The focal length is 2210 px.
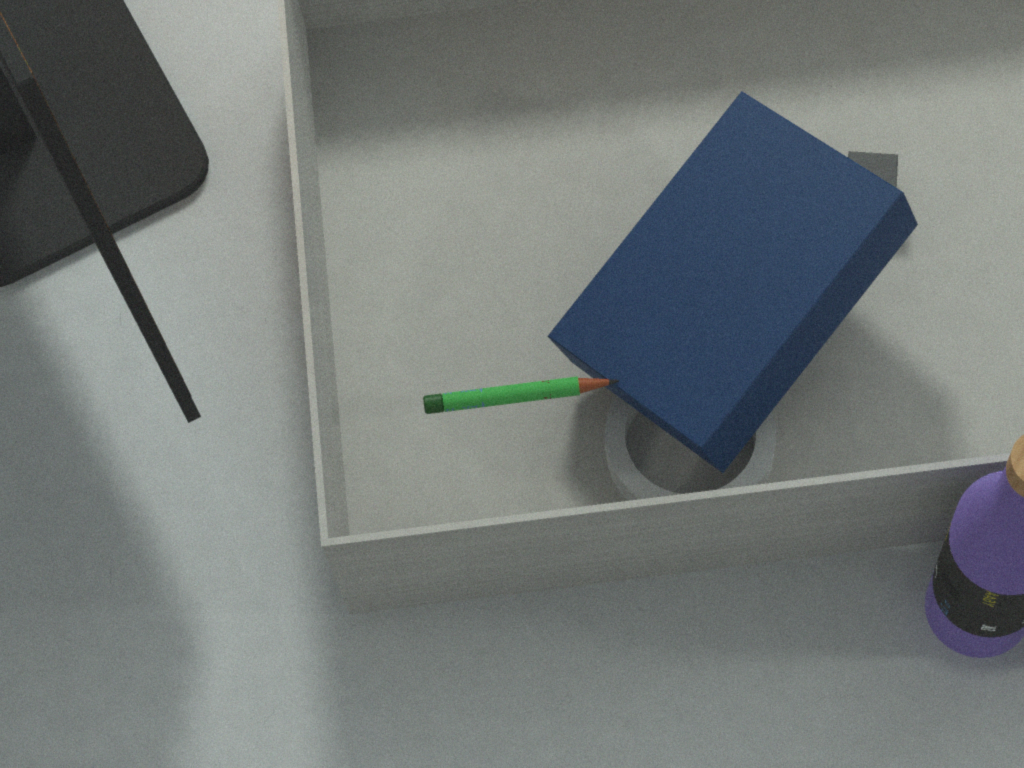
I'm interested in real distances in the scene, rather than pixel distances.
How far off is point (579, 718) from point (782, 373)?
22.5 centimetres

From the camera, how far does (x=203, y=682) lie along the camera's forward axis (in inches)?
49.87

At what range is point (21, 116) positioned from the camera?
137.8cm

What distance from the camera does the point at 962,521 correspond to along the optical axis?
1.124 meters

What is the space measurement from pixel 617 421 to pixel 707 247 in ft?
0.381

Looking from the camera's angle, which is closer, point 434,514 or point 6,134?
point 434,514

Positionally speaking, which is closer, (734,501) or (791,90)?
(734,501)

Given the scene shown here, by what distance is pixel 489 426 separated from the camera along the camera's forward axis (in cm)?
131.6

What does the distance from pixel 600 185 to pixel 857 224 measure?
0.677 ft

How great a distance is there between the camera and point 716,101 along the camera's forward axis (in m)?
1.394

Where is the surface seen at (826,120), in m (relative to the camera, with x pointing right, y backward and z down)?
(0.197, -1.384, -0.165)

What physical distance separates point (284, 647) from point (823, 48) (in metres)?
0.508

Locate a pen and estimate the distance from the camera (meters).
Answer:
[511,394], 1.236 meters

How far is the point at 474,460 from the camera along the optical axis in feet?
4.290

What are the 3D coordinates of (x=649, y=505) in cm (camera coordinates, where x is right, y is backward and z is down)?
(7.2, -116.6, 6.4)

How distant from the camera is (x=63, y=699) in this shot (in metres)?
1.268

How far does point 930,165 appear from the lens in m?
1.367

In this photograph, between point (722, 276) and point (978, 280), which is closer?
point (722, 276)
